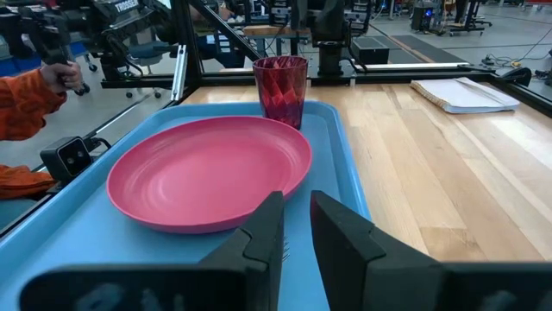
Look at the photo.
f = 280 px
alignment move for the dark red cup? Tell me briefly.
Just 0.5 cm left and 2.9 cm up.
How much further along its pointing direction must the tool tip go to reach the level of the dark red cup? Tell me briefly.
About 33.0 cm along the axis.
